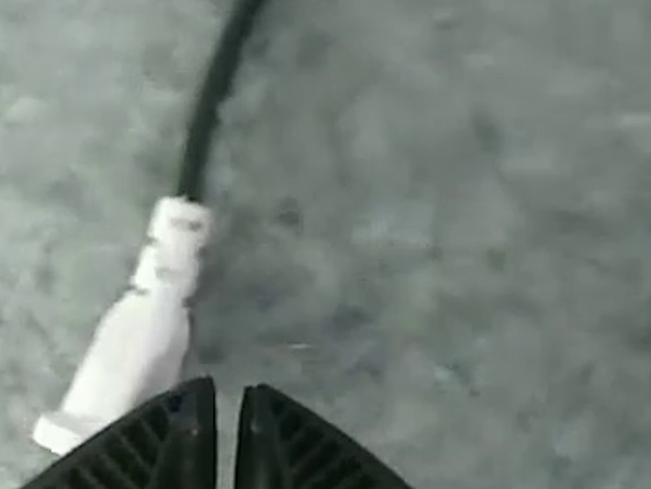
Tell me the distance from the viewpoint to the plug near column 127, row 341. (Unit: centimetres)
About 11.6cm.
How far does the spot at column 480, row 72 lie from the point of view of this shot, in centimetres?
About 12.1cm.
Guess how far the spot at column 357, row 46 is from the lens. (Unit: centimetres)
About 12.1cm.
